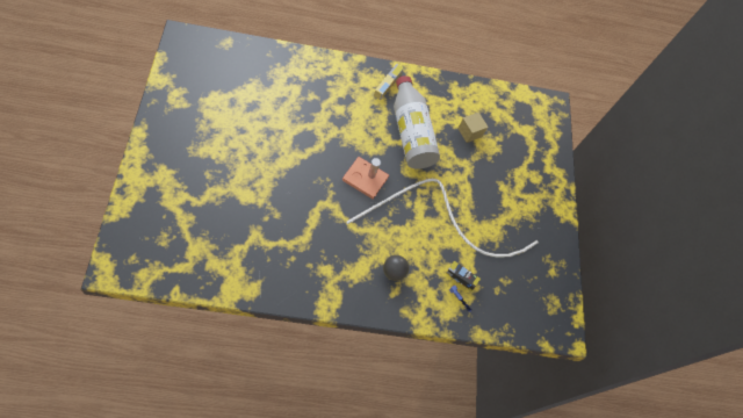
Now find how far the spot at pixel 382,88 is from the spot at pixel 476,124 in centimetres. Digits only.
18.9

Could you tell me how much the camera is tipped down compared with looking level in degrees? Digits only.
63

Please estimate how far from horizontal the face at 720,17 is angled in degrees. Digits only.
90

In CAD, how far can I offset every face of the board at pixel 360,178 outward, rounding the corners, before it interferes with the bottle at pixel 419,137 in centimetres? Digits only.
3.8

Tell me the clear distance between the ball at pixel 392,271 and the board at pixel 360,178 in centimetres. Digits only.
11.7

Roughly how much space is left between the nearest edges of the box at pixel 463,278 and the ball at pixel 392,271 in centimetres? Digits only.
6.8

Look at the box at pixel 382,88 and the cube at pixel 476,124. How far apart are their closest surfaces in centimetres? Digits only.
15.1

